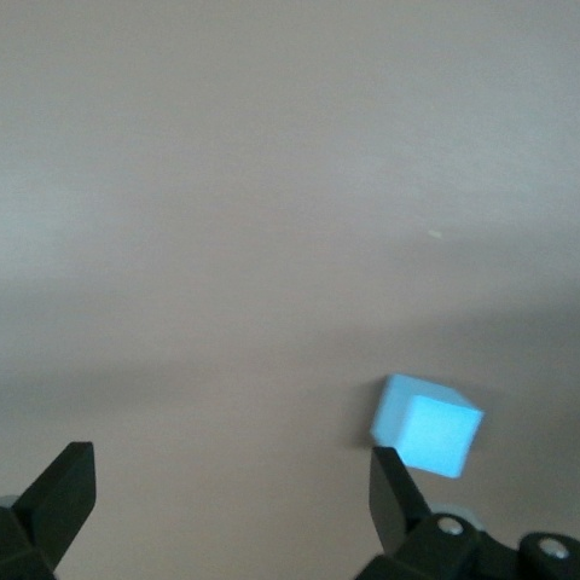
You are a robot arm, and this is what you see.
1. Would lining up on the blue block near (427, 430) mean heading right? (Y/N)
Y
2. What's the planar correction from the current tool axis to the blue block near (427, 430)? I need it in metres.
0.140 metres right / 0.062 metres down
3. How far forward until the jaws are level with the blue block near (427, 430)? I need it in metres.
Around 0.199 metres
